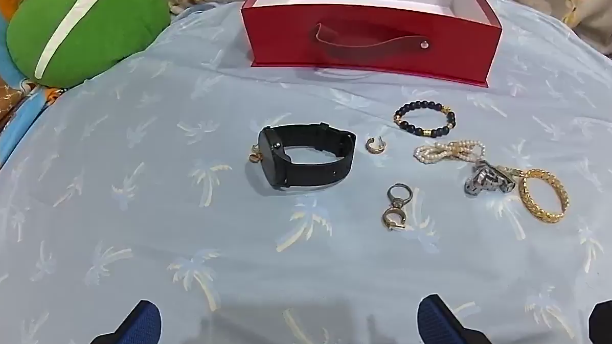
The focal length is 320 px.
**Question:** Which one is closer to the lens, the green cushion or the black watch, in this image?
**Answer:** the black watch

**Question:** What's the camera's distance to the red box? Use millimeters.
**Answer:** 307 mm

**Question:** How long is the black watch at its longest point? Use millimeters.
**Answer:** 94 mm

